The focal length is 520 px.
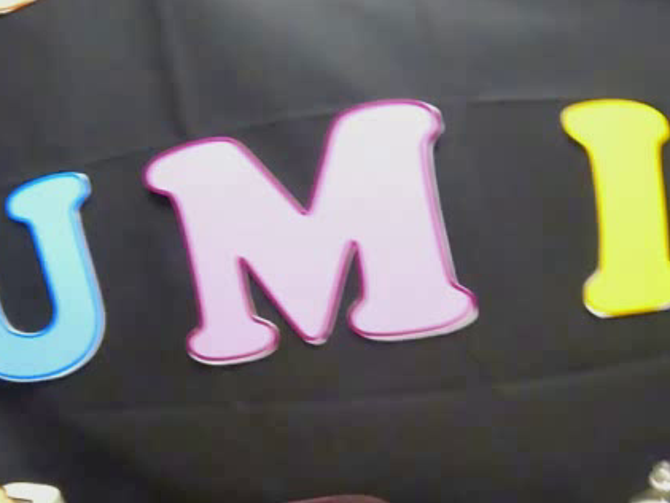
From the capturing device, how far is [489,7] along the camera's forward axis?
611 millimetres

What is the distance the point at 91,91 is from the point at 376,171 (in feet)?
1.280

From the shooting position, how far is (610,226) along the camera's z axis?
0.606m

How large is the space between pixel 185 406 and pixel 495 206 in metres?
0.489

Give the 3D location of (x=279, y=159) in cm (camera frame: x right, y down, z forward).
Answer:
(-6.3, -12.6, 60.9)

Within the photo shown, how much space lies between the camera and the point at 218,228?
611 millimetres

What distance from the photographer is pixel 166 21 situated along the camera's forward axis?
60.4 centimetres

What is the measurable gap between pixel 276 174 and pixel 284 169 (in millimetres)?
12

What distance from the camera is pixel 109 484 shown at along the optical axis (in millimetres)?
622

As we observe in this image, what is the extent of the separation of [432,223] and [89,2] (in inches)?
22.89

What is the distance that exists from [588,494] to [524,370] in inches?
9.93

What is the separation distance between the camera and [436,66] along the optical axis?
61.0cm

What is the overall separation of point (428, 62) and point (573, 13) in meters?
0.269

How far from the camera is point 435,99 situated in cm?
61.0

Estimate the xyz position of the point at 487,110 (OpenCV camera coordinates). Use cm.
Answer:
(19.9, -20.3, 60.9)

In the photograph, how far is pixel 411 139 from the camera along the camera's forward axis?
60.8 cm

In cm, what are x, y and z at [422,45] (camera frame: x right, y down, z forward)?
(12.6, -30.2, 61.0)

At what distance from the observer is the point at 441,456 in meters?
0.607
